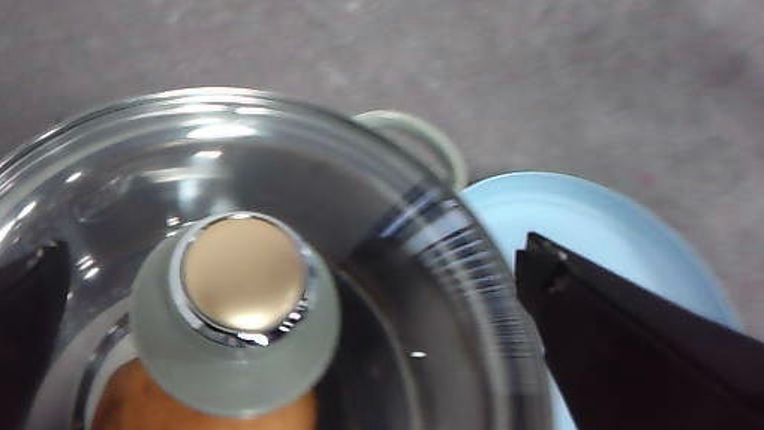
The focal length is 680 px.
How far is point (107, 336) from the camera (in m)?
0.30
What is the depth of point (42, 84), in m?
0.49
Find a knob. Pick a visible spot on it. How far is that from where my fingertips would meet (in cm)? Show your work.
Where the fingertips would meet: at (295, 258), depth ≈ 13.3 cm
Knob: at (238, 310), depth ≈ 21.1 cm
Ahead = object depth - fingertip depth = 21.1 - 13.3 = 7.8 cm
Right of the fingertips ≈ -1.8 cm
Down from the fingertips ≈ 3.2 cm
Straight-line distance = √(ahead² + right² + down²) = √(7.8² + (-1.8)² + 3.2²) = 8.6 cm
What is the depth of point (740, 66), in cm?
63.4
